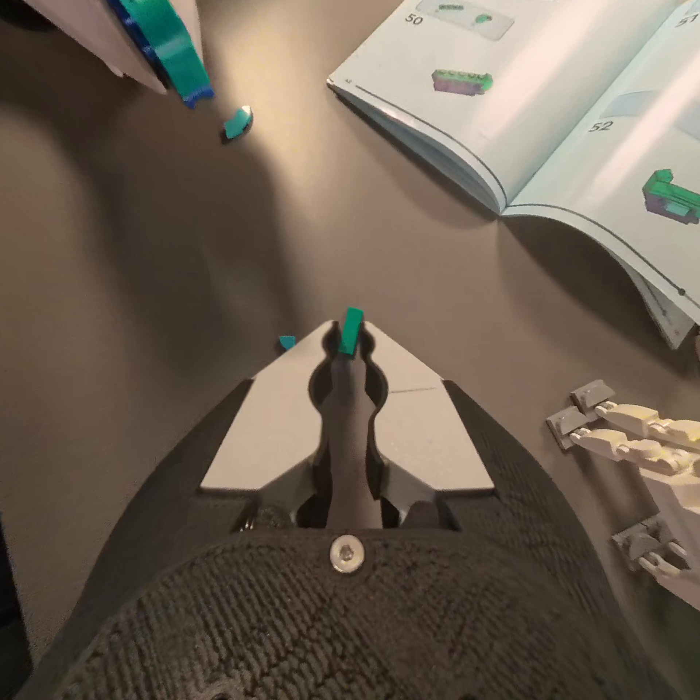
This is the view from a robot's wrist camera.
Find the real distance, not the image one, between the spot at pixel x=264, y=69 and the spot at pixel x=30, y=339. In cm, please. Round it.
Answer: 20
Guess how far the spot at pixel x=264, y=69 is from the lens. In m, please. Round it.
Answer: 0.17
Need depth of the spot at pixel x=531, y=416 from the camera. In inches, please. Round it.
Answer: 6
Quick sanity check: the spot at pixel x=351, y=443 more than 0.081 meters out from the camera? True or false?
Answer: true
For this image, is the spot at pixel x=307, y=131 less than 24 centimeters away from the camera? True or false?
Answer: true
